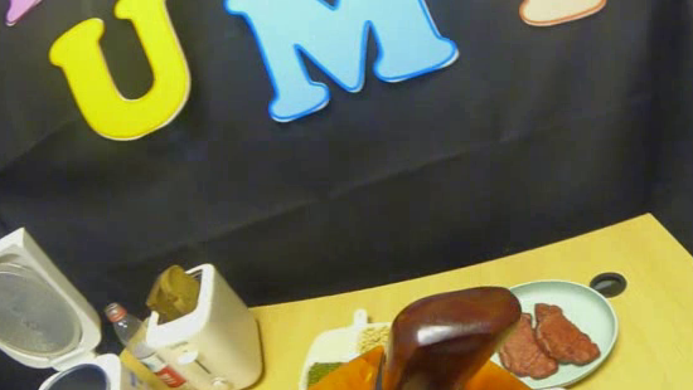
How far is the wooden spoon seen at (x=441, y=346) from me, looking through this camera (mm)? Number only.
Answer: 82
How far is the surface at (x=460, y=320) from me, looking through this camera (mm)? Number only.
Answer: 84
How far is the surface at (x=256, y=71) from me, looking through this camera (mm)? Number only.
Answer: 674
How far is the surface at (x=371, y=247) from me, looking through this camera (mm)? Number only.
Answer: 785
